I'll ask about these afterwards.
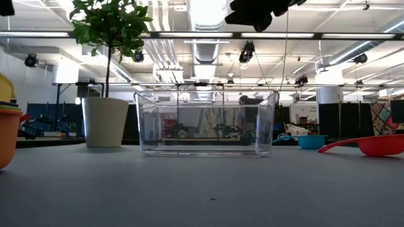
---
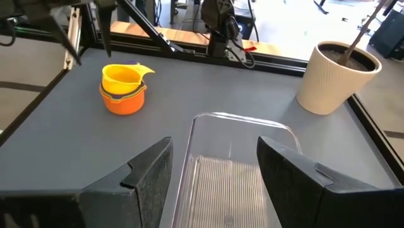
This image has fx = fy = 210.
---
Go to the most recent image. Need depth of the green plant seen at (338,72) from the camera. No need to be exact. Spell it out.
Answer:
forty-one centimetres
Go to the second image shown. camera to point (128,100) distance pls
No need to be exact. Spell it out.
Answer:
thirty-nine centimetres
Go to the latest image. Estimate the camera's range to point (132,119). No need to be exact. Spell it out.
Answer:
forty-two centimetres
